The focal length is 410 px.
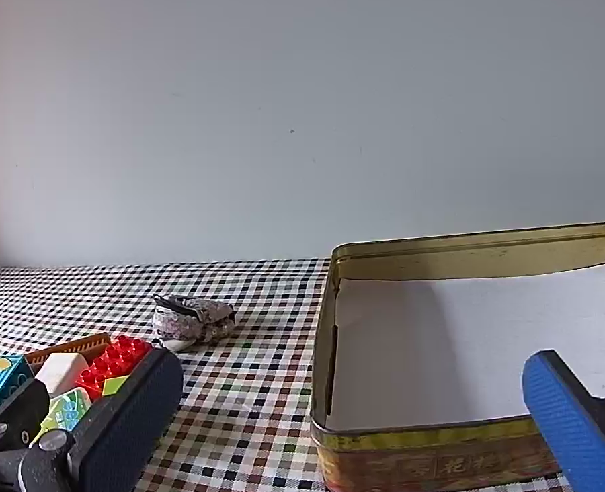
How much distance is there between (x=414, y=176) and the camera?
37.2 cm

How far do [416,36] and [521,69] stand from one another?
102 millimetres

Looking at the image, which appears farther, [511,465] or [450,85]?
[450,85]

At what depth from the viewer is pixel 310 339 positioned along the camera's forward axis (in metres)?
0.302

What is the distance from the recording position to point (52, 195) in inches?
18.42

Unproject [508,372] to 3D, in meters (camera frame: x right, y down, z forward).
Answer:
(0.124, 0.079, 0.221)

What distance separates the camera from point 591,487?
5.6 centimetres

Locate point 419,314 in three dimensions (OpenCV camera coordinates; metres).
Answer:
(0.085, 0.051, 0.292)

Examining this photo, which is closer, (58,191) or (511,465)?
(511,465)

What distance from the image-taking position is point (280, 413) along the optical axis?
0.772 feet

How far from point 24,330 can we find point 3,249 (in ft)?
0.850

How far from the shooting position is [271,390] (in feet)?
0.838

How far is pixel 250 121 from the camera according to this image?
384mm

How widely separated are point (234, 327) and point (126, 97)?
271 millimetres

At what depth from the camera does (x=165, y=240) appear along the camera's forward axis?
1.490 feet

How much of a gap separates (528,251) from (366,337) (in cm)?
15.3

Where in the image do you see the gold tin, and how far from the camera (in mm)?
(482, 463), 150 mm

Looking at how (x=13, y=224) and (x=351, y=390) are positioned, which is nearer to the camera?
(x=351, y=390)
